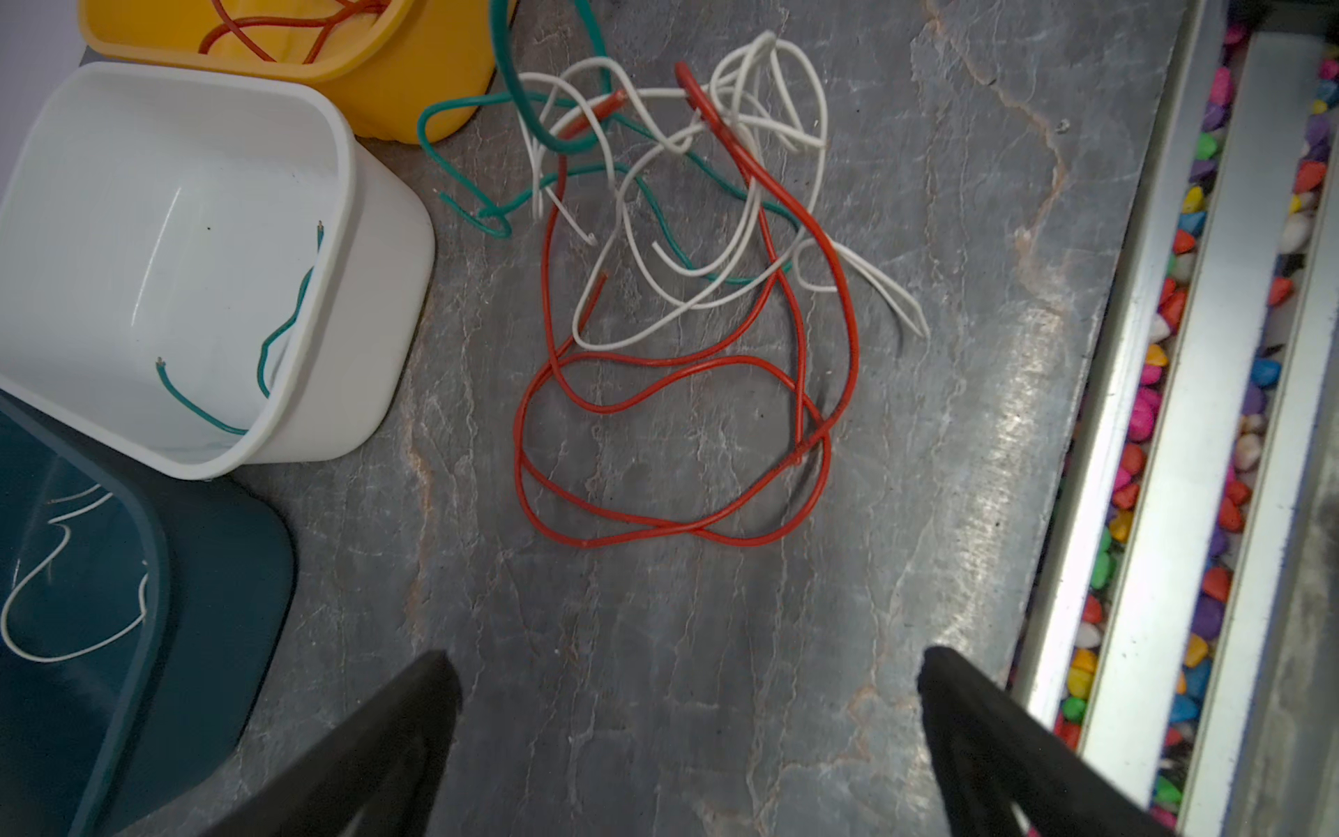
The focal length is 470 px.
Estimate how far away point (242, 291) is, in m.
0.29
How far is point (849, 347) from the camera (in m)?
0.19
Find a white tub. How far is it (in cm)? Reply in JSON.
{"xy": [178, 181], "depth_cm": 30.2}
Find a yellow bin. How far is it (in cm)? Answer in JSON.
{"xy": [406, 59], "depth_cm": 20.9}
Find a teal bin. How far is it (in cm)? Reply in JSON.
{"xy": [123, 722], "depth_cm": 18.4}
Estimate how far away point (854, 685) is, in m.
0.18
